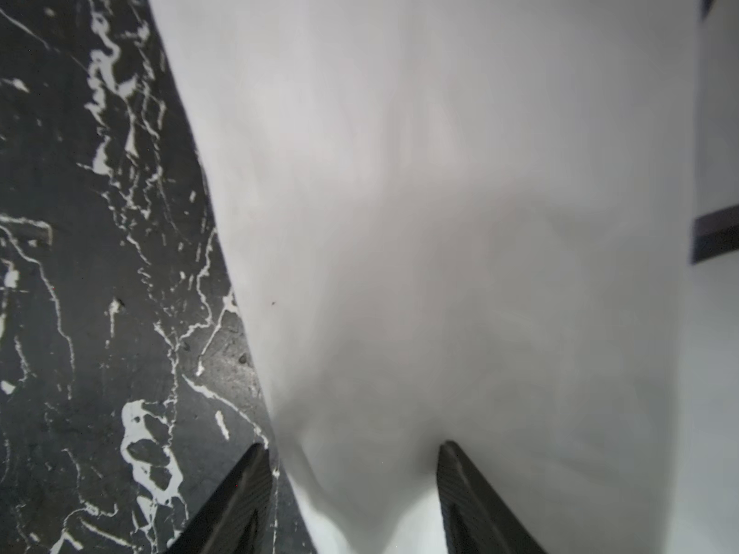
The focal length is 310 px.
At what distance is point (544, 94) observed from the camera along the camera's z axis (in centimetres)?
7.7

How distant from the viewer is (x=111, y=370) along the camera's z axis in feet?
0.349

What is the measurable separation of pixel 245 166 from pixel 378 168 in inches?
1.47

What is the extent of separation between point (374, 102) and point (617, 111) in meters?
0.058

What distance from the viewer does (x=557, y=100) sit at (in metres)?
0.077

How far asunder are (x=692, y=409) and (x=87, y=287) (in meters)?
0.191

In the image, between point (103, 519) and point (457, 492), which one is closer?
point (457, 492)

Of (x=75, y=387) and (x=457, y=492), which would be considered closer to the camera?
(x=457, y=492)

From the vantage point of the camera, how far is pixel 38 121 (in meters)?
0.092

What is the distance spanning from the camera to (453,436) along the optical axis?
9.4cm

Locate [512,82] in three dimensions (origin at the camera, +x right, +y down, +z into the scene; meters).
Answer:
(0.034, -0.044, 0.077)

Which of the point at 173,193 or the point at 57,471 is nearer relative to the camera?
the point at 173,193

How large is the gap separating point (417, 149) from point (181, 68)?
0.070 m

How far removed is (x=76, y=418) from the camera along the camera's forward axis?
4.39 inches

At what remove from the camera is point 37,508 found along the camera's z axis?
123 millimetres

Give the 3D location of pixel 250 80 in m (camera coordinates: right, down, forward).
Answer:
(-0.032, -0.049, 0.082)

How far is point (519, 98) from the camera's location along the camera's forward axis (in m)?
0.077
